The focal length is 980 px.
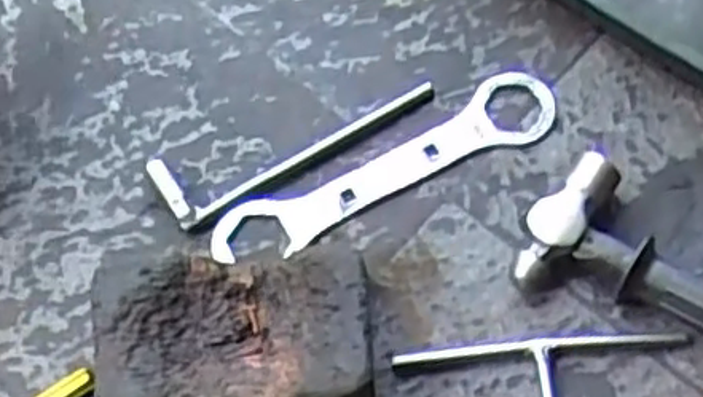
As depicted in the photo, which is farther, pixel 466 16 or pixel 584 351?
pixel 466 16

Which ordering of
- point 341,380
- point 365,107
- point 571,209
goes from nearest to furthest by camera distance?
1. point 341,380
2. point 571,209
3. point 365,107

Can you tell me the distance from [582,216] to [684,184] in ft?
0.294

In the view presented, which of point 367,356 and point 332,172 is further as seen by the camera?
point 332,172

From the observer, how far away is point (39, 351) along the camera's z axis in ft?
2.196

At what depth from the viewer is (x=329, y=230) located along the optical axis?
0.691 metres

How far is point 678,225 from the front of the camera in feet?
2.236

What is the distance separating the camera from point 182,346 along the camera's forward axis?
2.057 feet

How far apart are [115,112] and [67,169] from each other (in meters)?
0.056

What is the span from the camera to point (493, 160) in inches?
27.87

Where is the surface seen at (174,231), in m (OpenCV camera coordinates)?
(-0.125, 0.024, 0.696)

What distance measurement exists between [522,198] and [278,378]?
0.216m

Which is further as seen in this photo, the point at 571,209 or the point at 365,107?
the point at 365,107

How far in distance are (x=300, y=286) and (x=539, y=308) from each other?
0.538ft

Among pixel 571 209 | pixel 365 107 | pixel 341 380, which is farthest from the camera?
pixel 365 107

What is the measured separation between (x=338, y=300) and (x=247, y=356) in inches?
2.75

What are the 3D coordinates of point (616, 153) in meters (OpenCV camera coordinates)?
(0.192, -0.032, 0.704)

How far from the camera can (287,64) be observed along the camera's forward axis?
753 millimetres

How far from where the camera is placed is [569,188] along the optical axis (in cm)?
66.3

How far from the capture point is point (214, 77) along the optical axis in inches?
29.61

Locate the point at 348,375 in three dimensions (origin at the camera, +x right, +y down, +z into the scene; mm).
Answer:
(-2, 107, 596)

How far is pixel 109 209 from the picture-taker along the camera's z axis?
0.711 meters

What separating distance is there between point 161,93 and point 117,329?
0.205 m
